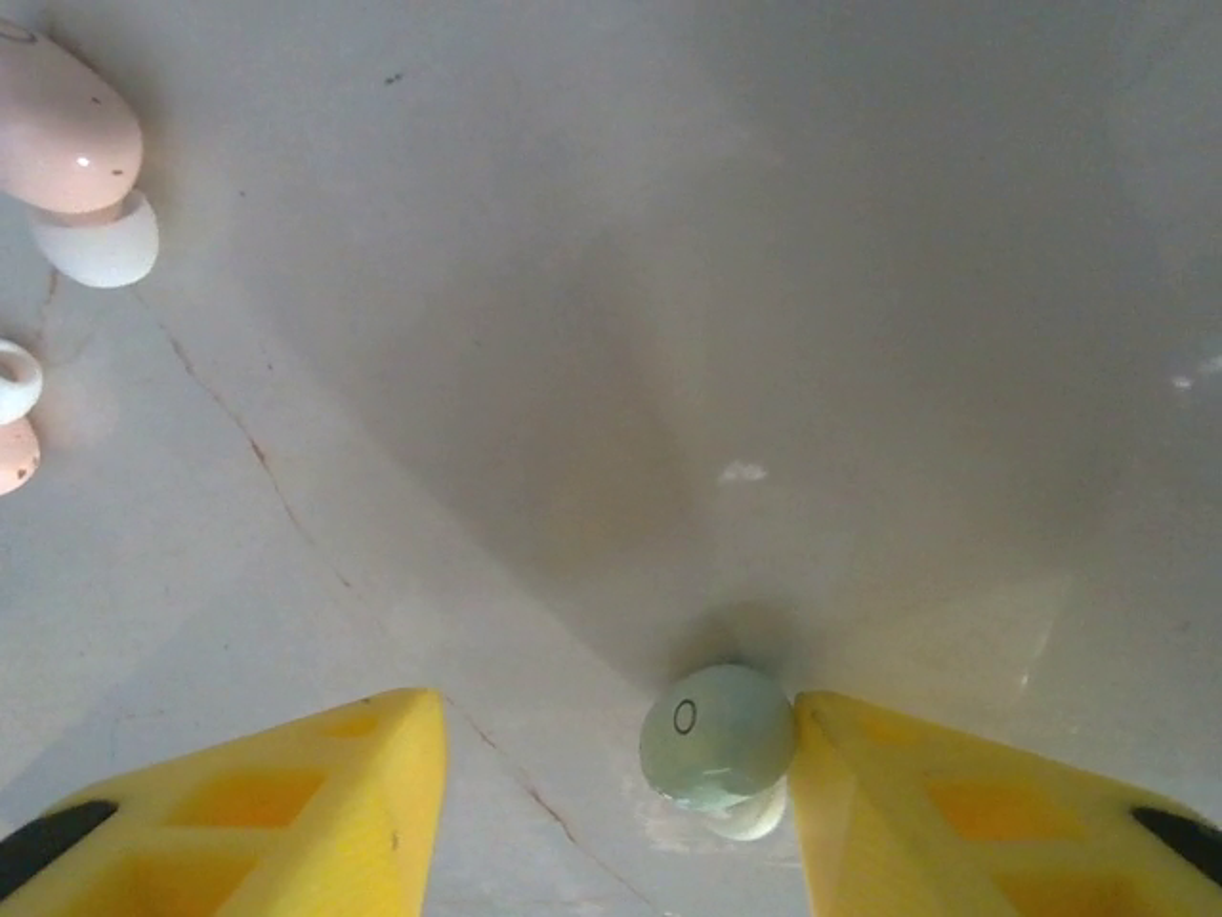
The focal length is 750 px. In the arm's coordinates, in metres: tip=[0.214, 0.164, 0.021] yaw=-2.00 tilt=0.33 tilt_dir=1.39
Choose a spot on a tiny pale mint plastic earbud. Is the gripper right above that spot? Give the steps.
Tiny pale mint plastic earbud: pixel (718, 744)
Where the gripper would land: (636, 679)
Offset right in the picture ≈ 0.013 m
Offset up in the picture ≈ 0.000 m
Picture right, in the arm's axes = (cos(yaw), sin(yaw)) = (cos(-2.00), sin(-2.00)) = (-0.416, -0.909)
Picture up, in the arm's axes = (-sin(yaw), cos(yaw)) = (0.909, -0.416)
Move = offset right · picture right + offset up · picture up = 0.013 · (-0.416, -0.909) + 0.000 · (0.909, -0.416) = (-0.005, -0.012) m
New position = tip + move = (0.214, 0.164) + (-0.005, -0.012) = (0.209, 0.152) m
Length of the move = √((-0.005)² + (-0.012)²) = 0.013 m
Lined up (within 0.02 m)? 0.013 < 0.02, so yes
